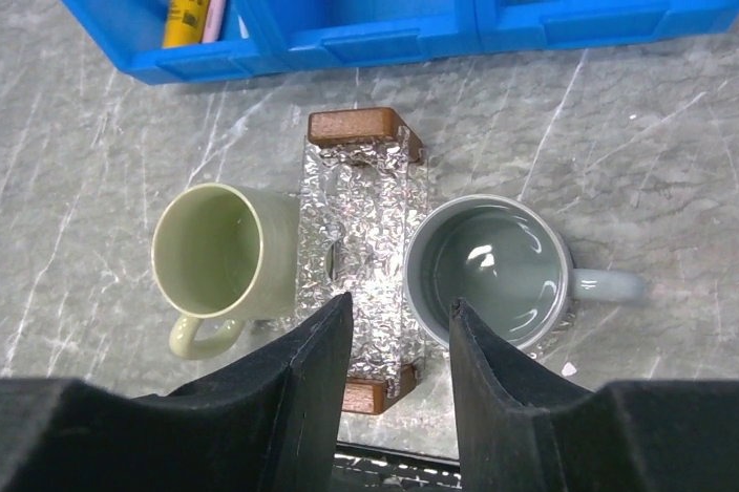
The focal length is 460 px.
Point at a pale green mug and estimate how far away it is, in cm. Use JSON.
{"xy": [223, 247], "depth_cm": 36.7}
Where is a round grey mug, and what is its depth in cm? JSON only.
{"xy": [489, 257], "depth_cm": 33.6}
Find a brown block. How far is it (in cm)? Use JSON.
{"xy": [365, 125], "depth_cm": 28.8}
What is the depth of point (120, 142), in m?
0.449
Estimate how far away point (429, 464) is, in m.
0.339
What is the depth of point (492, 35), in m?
0.299
